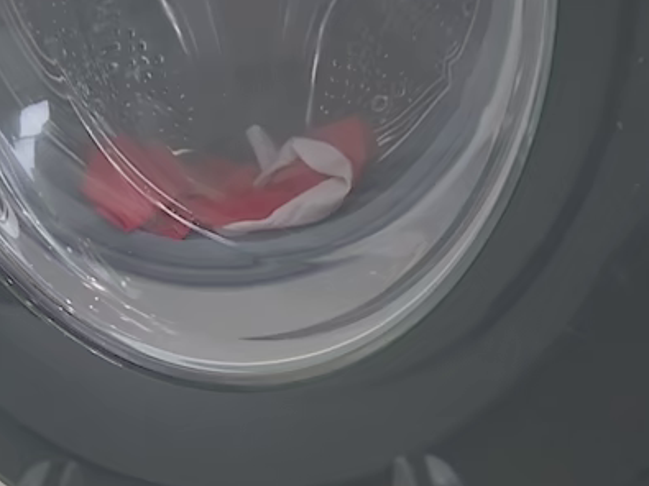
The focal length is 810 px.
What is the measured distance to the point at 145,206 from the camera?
1.362ft

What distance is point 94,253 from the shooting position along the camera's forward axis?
40.0 cm

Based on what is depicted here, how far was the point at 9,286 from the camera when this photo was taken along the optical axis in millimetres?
367

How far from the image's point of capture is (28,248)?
38.1 cm

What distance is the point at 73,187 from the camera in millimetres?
405
